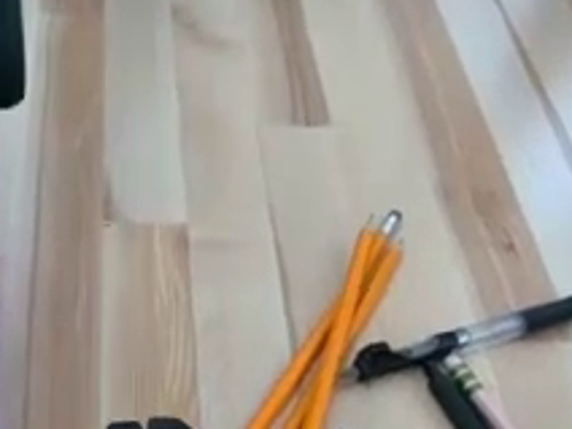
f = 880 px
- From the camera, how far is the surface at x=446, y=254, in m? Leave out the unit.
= 0.472
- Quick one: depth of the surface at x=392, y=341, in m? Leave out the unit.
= 0.426
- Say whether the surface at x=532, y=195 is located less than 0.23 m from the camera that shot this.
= no
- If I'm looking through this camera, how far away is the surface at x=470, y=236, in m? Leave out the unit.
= 0.484
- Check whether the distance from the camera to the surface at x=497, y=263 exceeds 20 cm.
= yes
